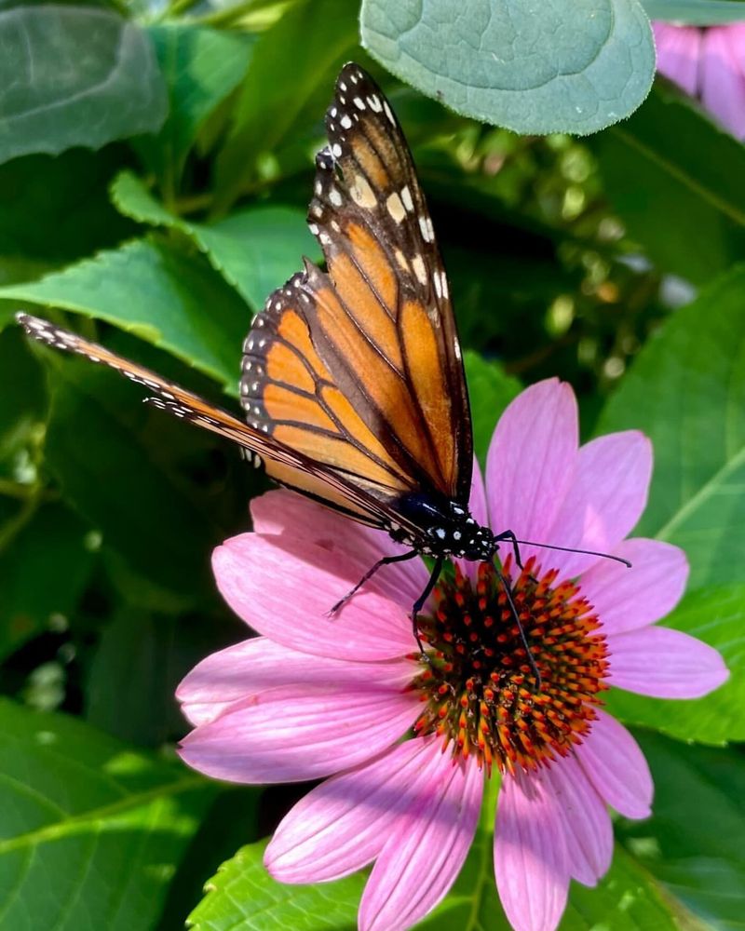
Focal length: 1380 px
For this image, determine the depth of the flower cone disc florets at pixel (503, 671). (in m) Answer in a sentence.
Relative to the camera, the flower cone disc florets at pixel (503, 671) sits at a depth of 0.19 m.
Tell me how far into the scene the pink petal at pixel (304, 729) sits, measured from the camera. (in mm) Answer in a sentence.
In this image, the depth of the pink petal at pixel (304, 729) is roughly 174 mm.
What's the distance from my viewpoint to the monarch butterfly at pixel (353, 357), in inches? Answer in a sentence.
Measured from the camera, the monarch butterfly at pixel (353, 357) is 8 in away.
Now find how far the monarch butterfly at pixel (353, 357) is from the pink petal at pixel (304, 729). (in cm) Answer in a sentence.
Going straight from the pink petal at pixel (304, 729) to the monarch butterfly at pixel (353, 357) covers 5 cm.
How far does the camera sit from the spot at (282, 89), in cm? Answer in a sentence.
The range from the camera to the spot at (282, 89) is 21 cm.
